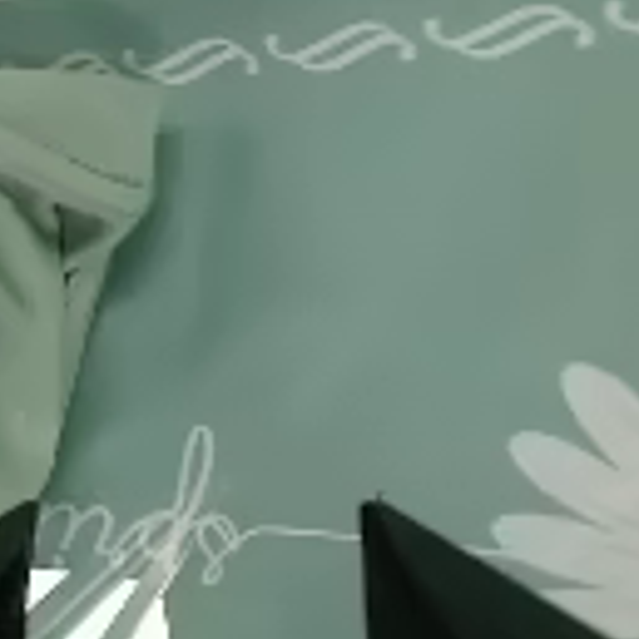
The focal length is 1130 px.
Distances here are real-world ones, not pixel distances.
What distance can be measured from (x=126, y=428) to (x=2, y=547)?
0.14 meters

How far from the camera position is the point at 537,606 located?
154mm

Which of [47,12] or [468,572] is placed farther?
[47,12]

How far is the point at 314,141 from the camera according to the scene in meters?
0.27

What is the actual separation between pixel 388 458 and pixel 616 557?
57mm

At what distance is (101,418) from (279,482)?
0.05m

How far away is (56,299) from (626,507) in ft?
0.50

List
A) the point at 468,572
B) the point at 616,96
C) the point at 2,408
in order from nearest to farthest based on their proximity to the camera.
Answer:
the point at 468,572 → the point at 616,96 → the point at 2,408

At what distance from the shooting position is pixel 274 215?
274 mm

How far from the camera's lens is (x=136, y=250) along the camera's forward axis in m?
0.29

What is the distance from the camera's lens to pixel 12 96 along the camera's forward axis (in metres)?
0.28

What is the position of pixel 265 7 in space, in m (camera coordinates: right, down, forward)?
(-0.012, -0.071, 0.258)

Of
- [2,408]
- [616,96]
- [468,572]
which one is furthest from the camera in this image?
[2,408]

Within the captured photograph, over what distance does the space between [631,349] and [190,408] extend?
0.364 ft

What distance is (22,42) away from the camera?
28.0 cm

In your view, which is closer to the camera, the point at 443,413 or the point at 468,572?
the point at 468,572

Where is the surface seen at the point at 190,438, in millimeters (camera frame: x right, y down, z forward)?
(-34, 32, 302)

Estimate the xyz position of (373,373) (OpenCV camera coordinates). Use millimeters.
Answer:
(13, 13, 279)

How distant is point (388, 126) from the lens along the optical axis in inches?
10.20

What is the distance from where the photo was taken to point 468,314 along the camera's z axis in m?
0.27

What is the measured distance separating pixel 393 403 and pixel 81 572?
113 millimetres

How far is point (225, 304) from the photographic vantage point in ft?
0.94
